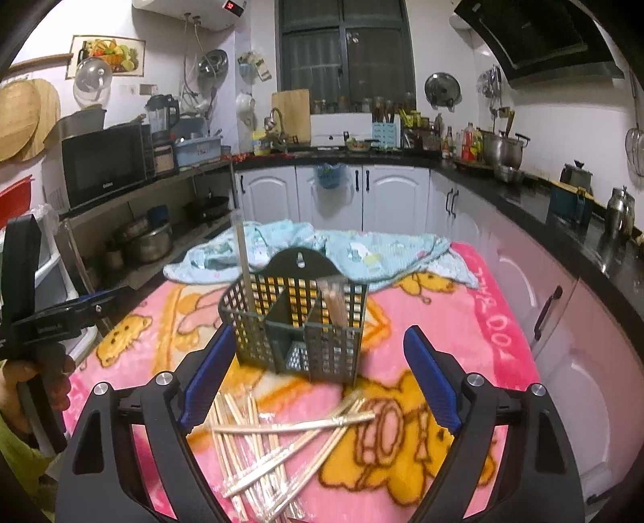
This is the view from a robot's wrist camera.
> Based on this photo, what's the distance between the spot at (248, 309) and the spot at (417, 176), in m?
~1.329 m
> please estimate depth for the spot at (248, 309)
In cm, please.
~34.1 cm
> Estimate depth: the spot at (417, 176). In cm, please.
~132.2 cm
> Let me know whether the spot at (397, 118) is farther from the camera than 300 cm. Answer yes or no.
no
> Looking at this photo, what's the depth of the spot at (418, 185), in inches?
~52.9 in
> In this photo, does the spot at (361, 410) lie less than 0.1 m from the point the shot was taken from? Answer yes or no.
no
